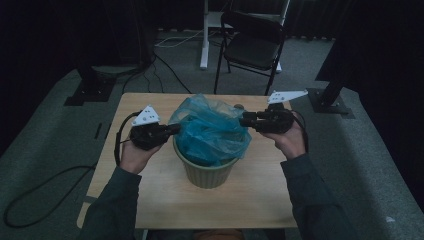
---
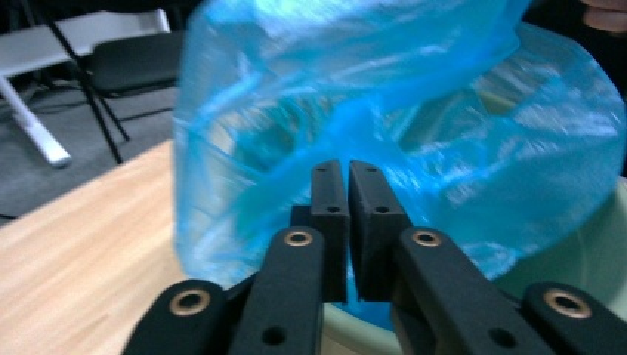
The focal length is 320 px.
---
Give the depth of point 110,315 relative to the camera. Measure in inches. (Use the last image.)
12.3 inches.

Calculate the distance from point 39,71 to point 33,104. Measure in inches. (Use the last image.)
7.2 inches.

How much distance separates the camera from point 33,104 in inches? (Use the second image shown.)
65.1 inches.

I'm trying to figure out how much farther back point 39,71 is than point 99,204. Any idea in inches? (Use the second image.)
50.3 inches.

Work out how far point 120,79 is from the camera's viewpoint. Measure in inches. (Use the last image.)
39.0 inches.

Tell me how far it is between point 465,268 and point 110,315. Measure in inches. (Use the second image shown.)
14.1 inches.

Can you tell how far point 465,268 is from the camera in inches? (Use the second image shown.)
2.5 inches.

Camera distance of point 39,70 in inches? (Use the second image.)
66.4 inches.

